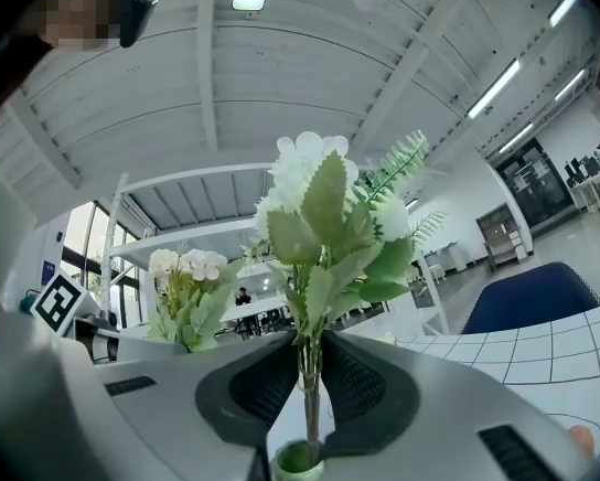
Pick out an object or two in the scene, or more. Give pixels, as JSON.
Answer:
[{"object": "small pale green vase", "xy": [297, 468]}]

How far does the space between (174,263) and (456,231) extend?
5.172 m

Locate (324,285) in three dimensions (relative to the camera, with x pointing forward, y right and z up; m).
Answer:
(0.082, 0.013, -0.023)

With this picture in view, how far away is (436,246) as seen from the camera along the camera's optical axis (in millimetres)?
3870

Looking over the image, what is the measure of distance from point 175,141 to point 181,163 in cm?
26.5

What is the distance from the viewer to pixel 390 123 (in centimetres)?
201.0

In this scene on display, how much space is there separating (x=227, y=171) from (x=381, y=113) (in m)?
1.998

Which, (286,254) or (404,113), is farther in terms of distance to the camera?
(404,113)

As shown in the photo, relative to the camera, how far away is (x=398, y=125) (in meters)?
2.058

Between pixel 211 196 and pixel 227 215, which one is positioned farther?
pixel 227 215

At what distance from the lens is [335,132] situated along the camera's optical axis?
82.42 inches

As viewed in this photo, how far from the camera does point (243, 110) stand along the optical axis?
1.507m

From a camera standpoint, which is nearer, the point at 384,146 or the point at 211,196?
the point at 211,196

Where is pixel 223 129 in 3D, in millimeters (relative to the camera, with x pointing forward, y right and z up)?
(1618, -869, 1253)

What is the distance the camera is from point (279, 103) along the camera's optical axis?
154.3cm

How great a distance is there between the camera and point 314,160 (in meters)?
0.107

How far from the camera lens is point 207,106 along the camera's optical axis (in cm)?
119.3

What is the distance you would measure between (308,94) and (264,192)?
1.285 metres
